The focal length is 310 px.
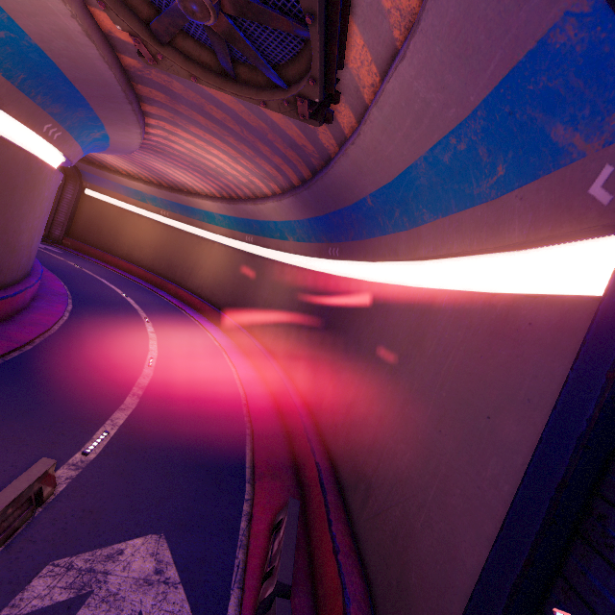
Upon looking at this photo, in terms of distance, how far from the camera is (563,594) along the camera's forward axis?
7.84ft

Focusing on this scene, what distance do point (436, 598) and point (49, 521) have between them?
7663 millimetres

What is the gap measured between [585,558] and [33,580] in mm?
8212

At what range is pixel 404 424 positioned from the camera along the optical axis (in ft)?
23.1

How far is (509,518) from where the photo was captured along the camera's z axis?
2842 millimetres

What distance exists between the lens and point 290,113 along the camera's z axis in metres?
8.51

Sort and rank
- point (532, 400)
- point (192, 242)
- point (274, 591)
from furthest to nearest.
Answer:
point (192, 242), point (274, 591), point (532, 400)

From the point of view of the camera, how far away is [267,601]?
19.9 feet

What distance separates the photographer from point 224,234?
3216 cm

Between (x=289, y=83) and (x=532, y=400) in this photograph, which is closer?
(x=532, y=400)

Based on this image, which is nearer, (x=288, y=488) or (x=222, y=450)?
(x=288, y=488)

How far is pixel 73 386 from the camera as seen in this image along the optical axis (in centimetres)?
1155

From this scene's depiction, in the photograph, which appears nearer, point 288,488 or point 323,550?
point 323,550

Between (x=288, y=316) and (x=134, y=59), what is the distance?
1439 cm

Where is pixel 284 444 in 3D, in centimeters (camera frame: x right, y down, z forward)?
(-95, 574, 1288)

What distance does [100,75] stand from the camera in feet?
34.6

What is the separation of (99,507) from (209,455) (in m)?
3.70

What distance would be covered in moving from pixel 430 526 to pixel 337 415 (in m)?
6.06

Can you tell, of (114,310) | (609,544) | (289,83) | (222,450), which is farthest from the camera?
(114,310)

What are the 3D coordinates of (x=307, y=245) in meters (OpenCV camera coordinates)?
(-0.03, -4.04, 20.03)

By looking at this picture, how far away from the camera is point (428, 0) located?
4398 mm

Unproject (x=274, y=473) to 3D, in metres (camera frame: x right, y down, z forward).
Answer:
(-1.16, 5.79, 10.74)

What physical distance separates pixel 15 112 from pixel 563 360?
16.8 metres
